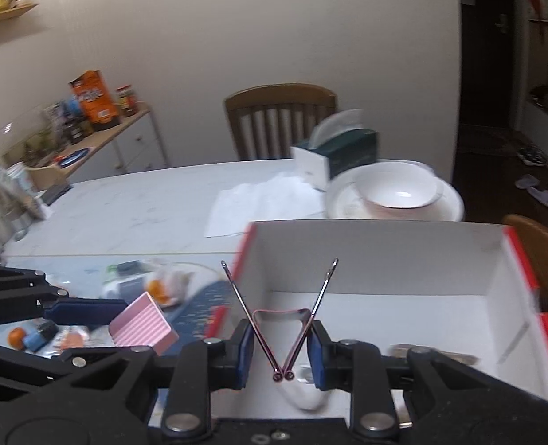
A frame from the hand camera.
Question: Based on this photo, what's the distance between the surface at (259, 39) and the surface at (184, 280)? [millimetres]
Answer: Straight line: 1017 millimetres.

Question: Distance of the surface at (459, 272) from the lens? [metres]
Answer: Somewhere near 0.325 metres.

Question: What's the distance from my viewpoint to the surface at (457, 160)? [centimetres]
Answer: Maybe 206.2 centimetres.

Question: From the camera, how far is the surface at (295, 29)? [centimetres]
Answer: Estimated at 106.4 centimetres.

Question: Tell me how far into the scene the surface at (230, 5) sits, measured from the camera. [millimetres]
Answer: Depth: 1035 millimetres.

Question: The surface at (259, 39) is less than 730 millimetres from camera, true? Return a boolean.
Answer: False

